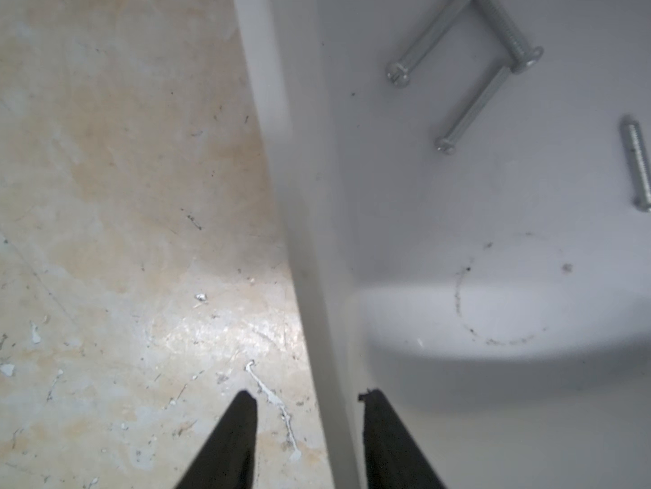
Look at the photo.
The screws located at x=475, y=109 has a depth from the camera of 11.3 cm.
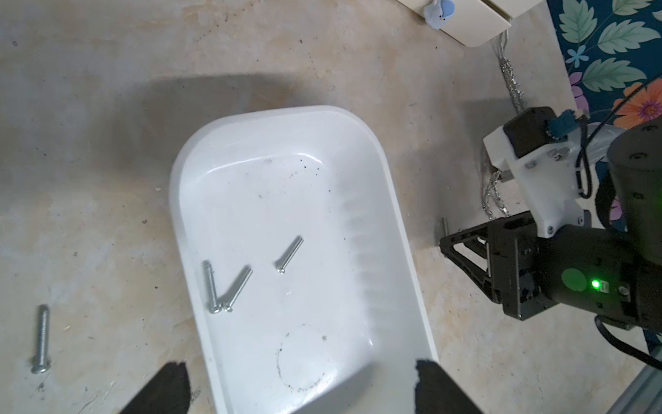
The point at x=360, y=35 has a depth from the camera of 34.9 cm.
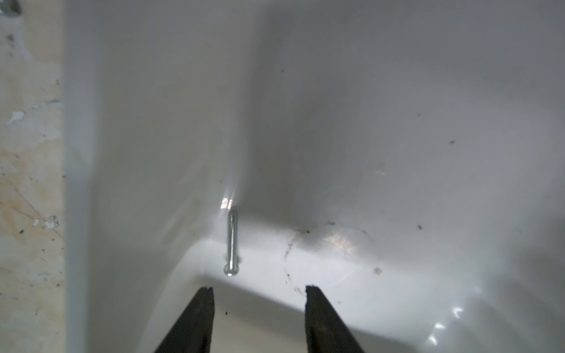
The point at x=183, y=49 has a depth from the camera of 8.7 cm.
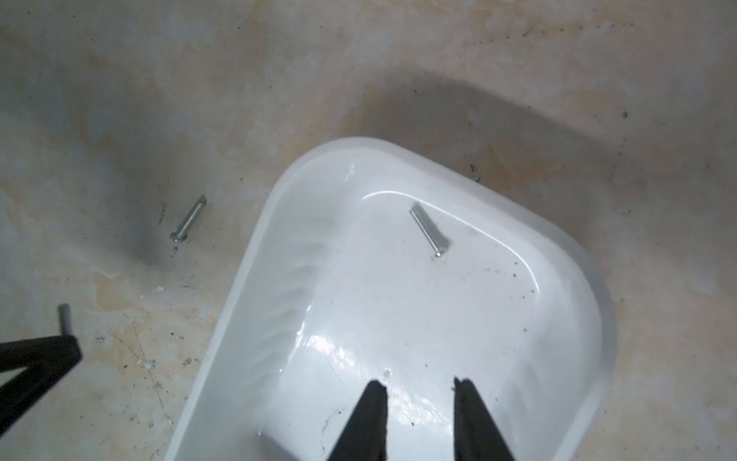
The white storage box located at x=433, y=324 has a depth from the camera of 19.3 cm.
